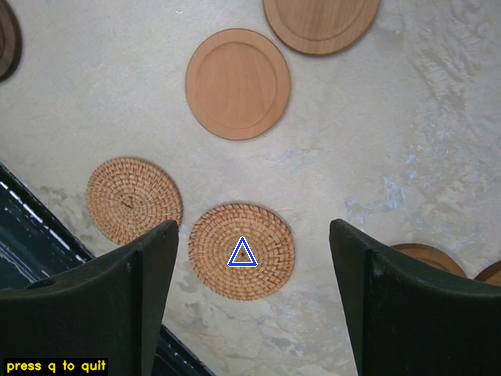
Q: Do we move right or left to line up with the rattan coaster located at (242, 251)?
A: left
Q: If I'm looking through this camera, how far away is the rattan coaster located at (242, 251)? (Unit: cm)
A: 30.6
